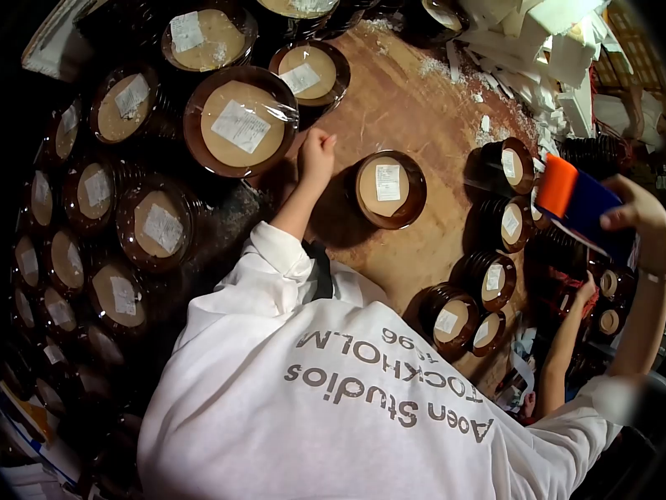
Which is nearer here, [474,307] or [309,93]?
[309,93]

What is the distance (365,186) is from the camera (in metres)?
0.464

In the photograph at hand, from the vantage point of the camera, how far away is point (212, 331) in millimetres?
190

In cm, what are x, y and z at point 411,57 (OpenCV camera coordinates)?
(21.1, -50.5, 50.8)

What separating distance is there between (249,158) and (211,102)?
0.096m

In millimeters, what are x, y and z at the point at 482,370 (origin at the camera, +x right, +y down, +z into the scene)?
(597, 472, 801)

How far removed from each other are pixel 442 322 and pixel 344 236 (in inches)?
12.65

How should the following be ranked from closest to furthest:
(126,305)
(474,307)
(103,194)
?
(103,194) → (126,305) → (474,307)

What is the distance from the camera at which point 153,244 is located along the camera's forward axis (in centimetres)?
32.5

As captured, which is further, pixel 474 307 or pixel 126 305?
pixel 474 307

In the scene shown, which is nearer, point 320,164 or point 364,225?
point 320,164

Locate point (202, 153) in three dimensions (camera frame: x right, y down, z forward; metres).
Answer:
(-0.164, -0.123, 0.277)

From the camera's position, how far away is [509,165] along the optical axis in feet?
1.708

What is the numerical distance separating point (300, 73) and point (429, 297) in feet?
1.910

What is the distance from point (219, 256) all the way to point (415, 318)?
1.639 ft

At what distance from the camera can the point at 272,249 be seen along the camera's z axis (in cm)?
31.1

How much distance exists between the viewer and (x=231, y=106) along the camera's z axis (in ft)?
0.915

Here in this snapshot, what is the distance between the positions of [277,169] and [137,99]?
0.324 meters

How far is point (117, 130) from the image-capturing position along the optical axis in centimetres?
26.4

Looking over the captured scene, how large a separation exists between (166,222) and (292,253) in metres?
0.205

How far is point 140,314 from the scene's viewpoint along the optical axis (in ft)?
1.114

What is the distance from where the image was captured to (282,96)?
27.7cm

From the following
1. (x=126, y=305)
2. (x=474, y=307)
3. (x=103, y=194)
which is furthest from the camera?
(x=474, y=307)
